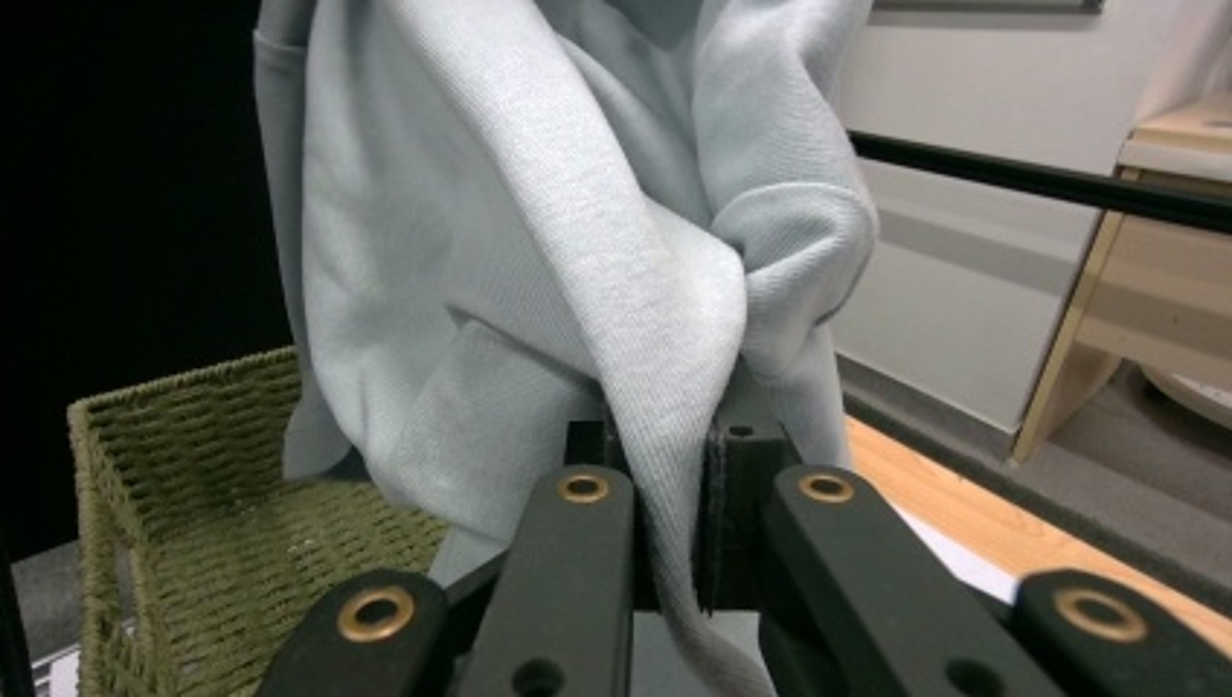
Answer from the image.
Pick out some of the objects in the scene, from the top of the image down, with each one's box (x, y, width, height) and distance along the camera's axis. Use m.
1. wooden shelf: [1011, 93, 221, 369]; 1.165 m
2. green woven basket: [70, 348, 375, 349]; 0.413 m

